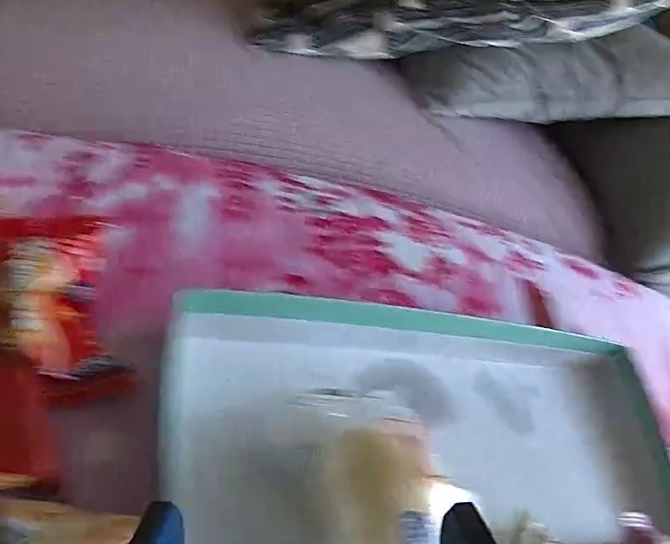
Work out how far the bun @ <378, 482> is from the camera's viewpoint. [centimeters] 15.5
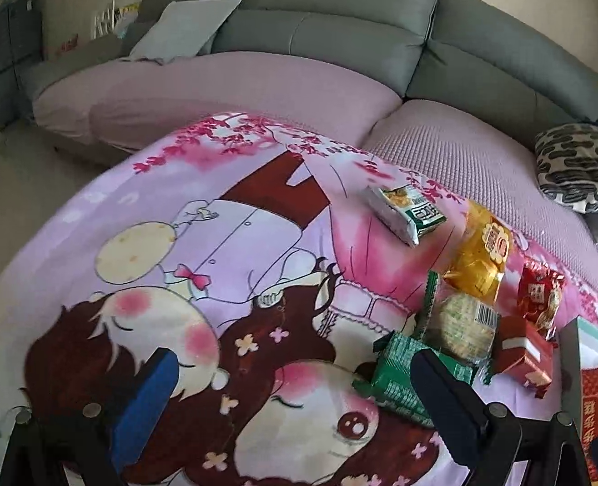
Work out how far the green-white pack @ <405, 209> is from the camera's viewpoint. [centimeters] 23.4
